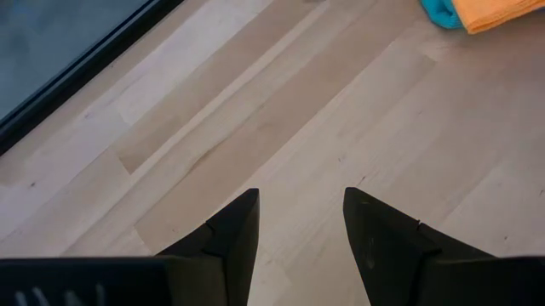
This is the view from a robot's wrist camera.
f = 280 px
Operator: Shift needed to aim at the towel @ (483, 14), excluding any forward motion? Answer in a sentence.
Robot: Lining the jaws up with the towel @ (483, 14) requires a translation of 16.7 centimeters right and 9.0 centimeters up.
